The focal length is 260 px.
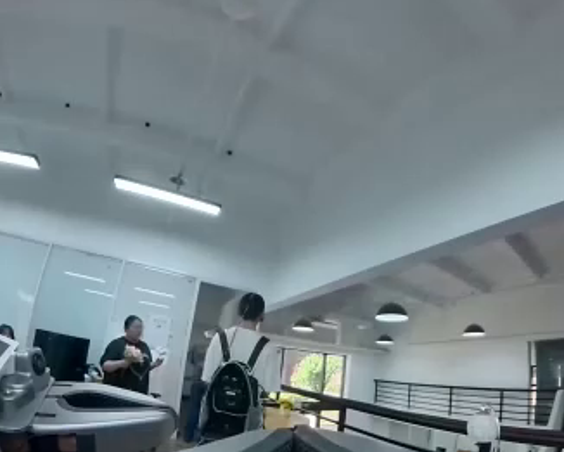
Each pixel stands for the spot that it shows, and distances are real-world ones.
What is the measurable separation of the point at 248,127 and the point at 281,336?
5292 millimetres

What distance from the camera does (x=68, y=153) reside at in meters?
3.31

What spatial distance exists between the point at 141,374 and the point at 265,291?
93.96 inches

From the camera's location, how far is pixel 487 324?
5480mm

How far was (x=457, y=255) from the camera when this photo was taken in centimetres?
480.3

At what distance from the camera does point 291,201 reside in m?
4.14

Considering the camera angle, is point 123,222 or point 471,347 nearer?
point 123,222

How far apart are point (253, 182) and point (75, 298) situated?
9.832ft

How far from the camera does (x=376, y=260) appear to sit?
88.12 inches

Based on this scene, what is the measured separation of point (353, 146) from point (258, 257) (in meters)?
2.35

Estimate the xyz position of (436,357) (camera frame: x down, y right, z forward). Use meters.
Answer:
(3.717, 4.724, 6.422)

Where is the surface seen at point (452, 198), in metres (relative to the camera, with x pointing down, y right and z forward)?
(-0.256, 1.220, 1.742)

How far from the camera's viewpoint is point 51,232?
3.19 metres

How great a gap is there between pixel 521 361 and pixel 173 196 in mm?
7920

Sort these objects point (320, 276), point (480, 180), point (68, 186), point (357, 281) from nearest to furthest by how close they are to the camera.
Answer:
point (480, 180)
point (357, 281)
point (320, 276)
point (68, 186)

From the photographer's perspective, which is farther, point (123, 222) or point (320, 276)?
point (123, 222)

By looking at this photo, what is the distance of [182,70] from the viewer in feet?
8.49

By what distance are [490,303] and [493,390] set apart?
7.526 ft

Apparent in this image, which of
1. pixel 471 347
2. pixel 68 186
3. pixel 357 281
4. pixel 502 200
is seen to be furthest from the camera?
pixel 471 347

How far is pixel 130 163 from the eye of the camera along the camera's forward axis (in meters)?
3.58

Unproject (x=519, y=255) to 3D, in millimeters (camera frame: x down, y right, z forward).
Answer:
(285, 4720, 4145)

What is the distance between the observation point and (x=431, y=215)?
1856 mm
